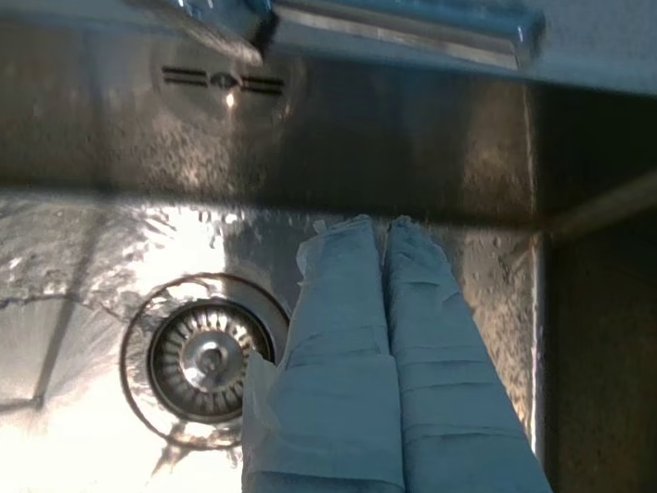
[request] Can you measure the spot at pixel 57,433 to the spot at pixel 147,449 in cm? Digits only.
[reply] 5.8
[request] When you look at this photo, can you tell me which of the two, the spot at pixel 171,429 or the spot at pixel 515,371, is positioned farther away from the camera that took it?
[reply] spot at pixel 515,371
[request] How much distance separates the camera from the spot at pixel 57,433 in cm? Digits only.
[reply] 37.3
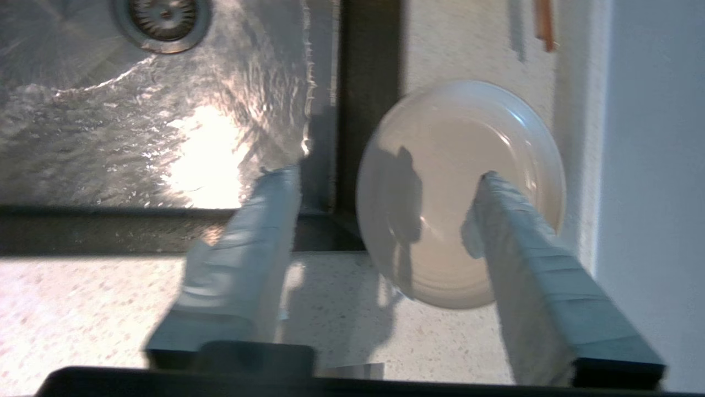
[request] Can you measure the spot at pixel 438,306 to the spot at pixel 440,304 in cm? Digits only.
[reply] 0.3
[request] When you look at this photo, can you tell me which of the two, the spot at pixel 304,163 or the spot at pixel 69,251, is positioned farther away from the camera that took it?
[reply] spot at pixel 304,163
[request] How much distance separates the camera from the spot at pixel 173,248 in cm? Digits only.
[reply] 29.3
